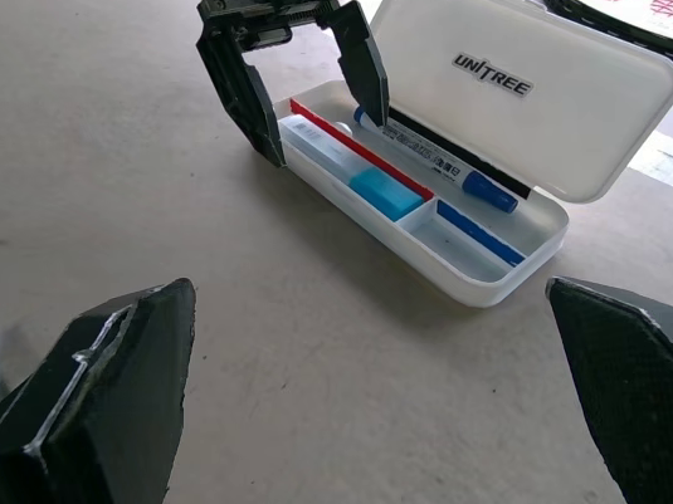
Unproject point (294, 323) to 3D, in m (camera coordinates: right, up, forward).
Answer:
(-0.020, -0.034, 0.235)

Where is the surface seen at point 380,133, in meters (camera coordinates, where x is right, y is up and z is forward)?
(0.030, 0.080, 0.335)

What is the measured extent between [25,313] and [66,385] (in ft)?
0.677

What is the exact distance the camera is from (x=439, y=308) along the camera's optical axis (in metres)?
0.245

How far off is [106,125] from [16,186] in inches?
2.91

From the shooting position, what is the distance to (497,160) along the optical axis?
305mm

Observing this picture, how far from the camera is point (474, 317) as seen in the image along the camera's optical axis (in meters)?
0.242

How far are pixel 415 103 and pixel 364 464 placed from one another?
0.232 m

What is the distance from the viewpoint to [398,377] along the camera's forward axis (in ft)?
0.719

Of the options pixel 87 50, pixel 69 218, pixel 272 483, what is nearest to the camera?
pixel 272 483

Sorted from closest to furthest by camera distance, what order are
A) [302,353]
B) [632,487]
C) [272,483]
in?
1. [632,487]
2. [272,483]
3. [302,353]

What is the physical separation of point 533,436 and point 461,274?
78 millimetres

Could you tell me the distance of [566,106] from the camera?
28.2 cm

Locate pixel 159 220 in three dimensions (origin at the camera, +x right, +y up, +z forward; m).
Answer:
(-0.100, 0.018, 0.275)

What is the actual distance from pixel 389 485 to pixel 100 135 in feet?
0.919

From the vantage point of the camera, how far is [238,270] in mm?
255

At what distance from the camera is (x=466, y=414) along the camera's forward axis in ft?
0.687

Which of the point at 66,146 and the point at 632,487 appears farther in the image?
the point at 66,146

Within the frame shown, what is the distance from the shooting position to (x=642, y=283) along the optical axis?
0.259 m

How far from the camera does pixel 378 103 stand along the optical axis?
1.011ft

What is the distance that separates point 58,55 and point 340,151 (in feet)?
0.868

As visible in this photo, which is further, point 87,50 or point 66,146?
point 87,50

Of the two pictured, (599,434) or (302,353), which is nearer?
(599,434)
